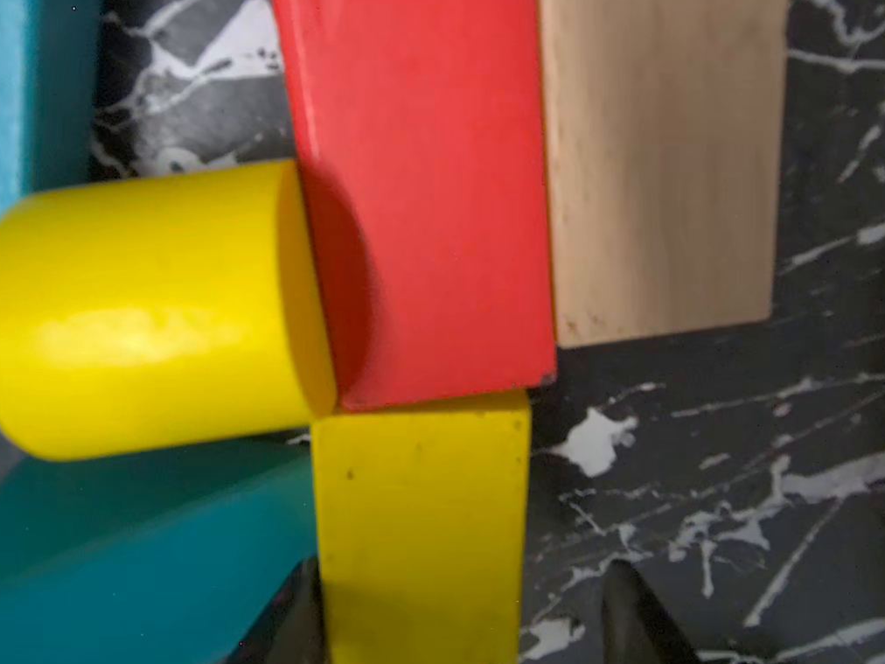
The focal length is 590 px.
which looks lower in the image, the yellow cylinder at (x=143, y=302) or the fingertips In the image, the fingertips appear lower than the yellow cylinder at (x=143, y=302).
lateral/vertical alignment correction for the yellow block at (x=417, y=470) Needs 7mm to the left and 28mm up to point at the yellow block at (x=417, y=470).
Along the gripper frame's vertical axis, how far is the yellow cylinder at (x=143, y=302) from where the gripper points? About 58mm up.
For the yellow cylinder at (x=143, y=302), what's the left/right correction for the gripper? Around 32mm to the left.
